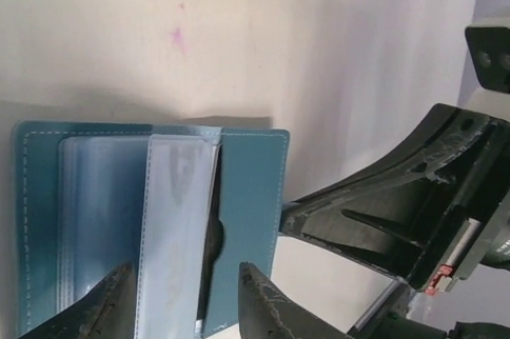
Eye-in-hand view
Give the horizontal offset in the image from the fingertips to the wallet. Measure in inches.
Left 0.5in.

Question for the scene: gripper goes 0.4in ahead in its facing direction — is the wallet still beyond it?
Yes.

